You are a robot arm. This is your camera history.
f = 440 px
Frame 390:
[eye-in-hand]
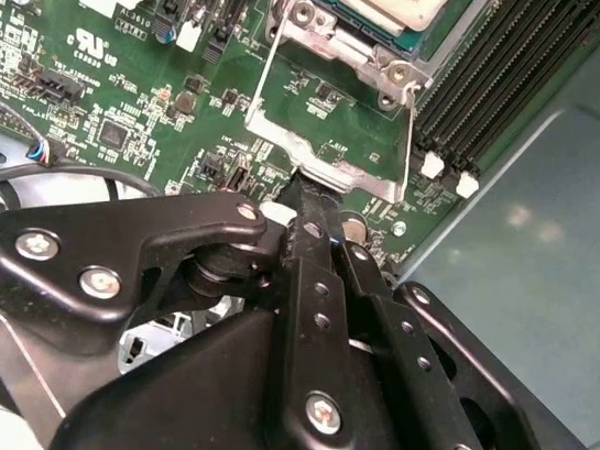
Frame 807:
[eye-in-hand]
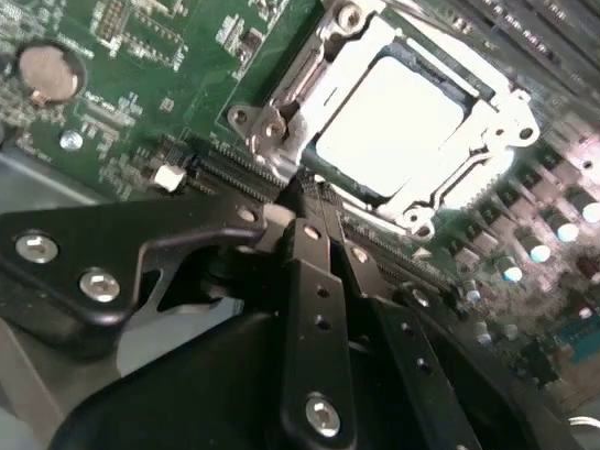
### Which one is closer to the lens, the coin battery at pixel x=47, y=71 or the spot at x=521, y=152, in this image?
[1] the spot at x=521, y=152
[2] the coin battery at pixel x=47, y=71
2

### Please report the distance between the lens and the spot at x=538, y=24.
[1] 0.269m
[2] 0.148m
2

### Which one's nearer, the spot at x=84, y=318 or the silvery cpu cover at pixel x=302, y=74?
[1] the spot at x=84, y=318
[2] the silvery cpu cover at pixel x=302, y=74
1

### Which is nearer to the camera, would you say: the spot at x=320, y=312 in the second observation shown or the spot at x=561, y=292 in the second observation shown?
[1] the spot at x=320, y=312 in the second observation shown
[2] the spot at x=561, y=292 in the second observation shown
1

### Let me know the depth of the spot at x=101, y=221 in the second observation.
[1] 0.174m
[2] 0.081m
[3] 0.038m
2

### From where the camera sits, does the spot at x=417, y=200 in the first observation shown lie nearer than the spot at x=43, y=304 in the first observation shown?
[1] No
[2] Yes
1

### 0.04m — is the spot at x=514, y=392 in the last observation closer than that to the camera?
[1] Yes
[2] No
2

